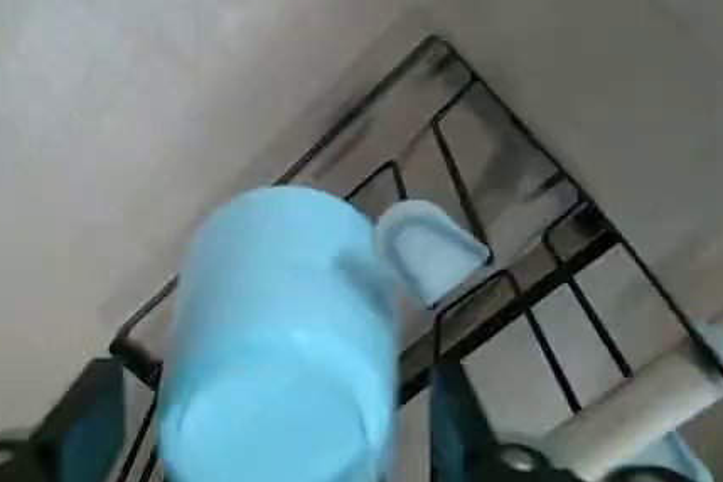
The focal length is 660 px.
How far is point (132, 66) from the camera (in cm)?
29.9
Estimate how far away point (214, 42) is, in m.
0.29
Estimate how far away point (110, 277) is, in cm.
33.3
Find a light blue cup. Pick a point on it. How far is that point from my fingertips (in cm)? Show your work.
Where the fingertips would meet: at (280, 383), depth: about 15.6 cm
Light blue cup: at (278, 346), depth: about 14.5 cm
Forward = object depth - fingertip depth = 14.5 - 15.6 = -1.1 cm
Right of the fingertips: about 0.0 cm
Down from the fingertips: about -1.2 cm
Distance = sqrt(forward^2 + right^2 + down^2) = sqrt((-1.1)^2 + 0.0^2 + (-1.2)^2) = 1.6 cm
